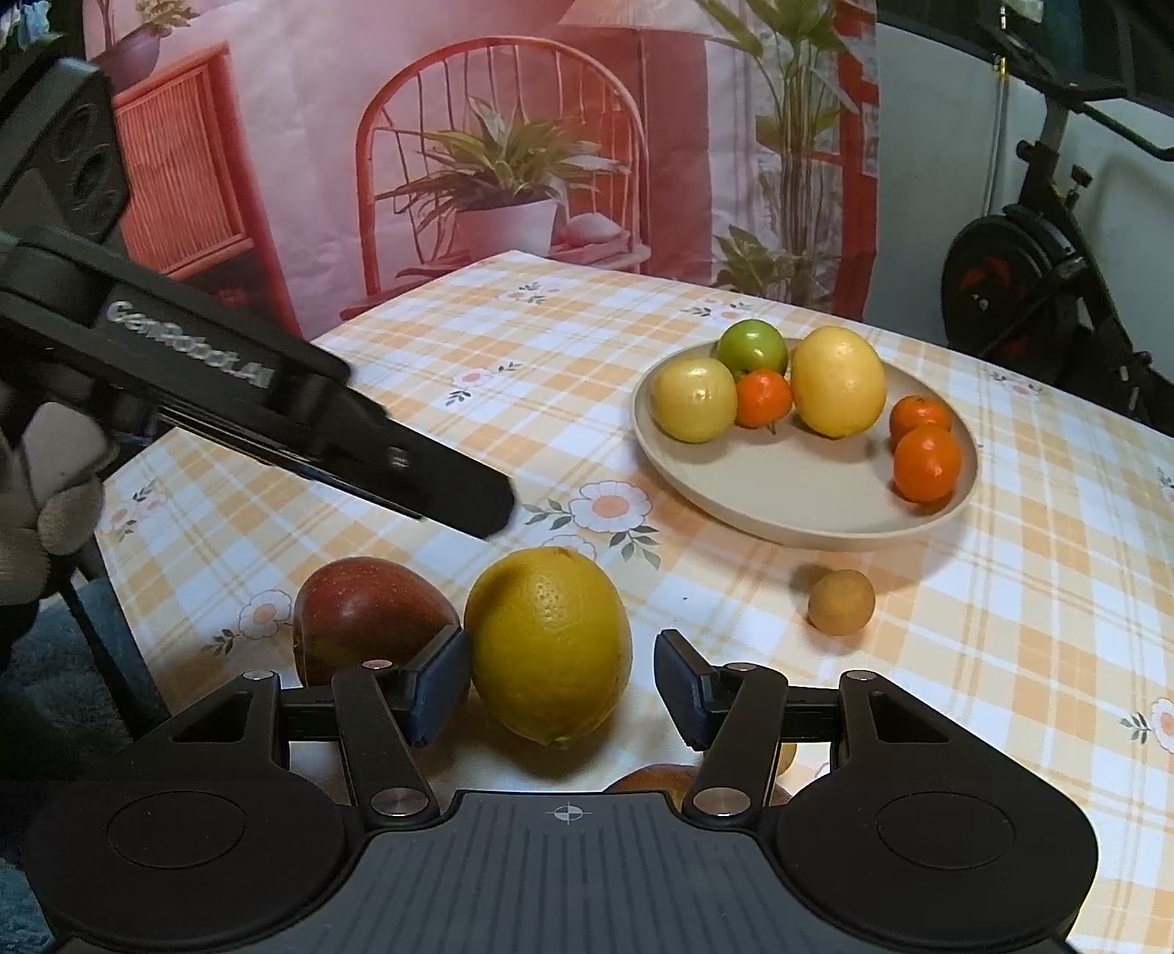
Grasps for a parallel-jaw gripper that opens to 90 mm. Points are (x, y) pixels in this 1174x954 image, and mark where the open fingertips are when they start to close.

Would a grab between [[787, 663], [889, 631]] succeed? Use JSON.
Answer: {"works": false, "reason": "slips"}

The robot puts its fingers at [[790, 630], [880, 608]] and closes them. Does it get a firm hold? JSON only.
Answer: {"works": true}

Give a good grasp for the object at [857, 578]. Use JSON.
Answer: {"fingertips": [[766, 600], [903, 633]]}

